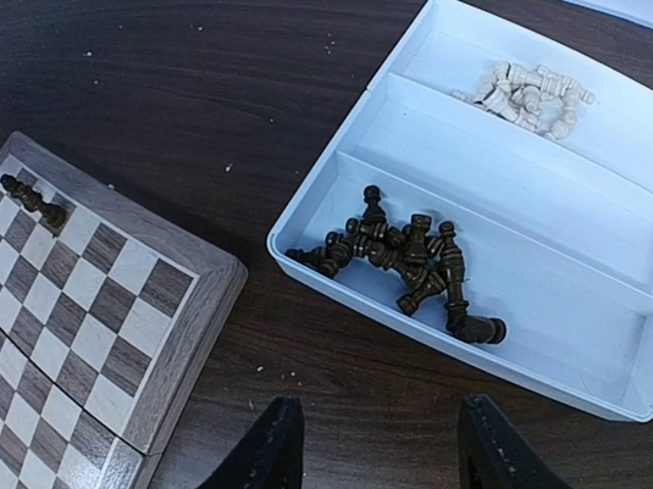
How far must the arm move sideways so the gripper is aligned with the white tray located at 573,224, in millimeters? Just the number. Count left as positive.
-147
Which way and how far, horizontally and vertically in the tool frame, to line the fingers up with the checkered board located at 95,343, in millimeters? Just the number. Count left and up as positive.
[186, -89]
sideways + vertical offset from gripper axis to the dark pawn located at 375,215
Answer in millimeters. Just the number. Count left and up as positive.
[2, -35]
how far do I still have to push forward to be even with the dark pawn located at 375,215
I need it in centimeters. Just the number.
18.5
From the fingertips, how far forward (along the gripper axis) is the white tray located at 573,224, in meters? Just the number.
0.193
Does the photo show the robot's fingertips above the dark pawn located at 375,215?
no
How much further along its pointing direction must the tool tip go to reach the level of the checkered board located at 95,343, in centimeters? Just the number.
9.8
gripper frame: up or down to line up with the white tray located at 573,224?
down
